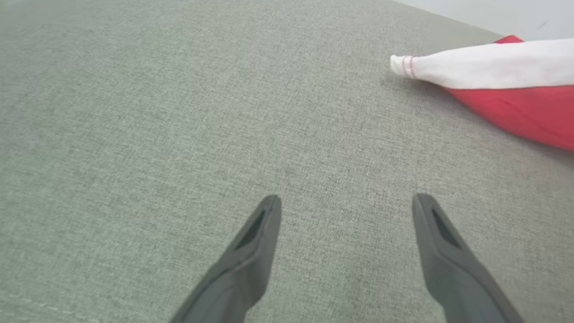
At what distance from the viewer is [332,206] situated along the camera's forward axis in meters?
0.170

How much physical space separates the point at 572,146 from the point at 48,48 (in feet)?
1.172

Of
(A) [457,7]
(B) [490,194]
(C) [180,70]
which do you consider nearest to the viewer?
(B) [490,194]

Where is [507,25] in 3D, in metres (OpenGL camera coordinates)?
(0.392, 0.248, -0.546)

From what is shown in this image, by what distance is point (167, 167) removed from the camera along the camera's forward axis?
18.3cm

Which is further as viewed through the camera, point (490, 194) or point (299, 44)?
point (299, 44)

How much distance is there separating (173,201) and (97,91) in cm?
9.5

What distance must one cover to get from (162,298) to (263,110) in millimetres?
120

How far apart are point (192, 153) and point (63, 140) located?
6.7 cm

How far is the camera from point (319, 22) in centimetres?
30.3

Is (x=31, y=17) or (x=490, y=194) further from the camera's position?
(x=31, y=17)

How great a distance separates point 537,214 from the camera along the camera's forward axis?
0.169 meters

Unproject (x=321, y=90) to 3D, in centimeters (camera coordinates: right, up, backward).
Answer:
(2.5, 4.8, -22.8)

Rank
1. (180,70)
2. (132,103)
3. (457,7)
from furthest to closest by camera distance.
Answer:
(457,7) → (180,70) → (132,103)

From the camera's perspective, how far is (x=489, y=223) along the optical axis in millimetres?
165

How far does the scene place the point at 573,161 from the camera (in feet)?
0.654

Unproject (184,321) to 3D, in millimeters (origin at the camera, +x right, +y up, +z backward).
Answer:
(-21, -32, -66)

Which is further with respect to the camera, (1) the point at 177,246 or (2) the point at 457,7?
(2) the point at 457,7

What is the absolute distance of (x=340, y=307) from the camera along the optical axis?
139 mm

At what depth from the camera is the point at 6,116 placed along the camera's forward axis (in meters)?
0.201

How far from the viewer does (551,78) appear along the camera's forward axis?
18.3 centimetres

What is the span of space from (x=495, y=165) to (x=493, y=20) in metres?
0.500

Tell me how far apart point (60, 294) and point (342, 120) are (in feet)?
0.545
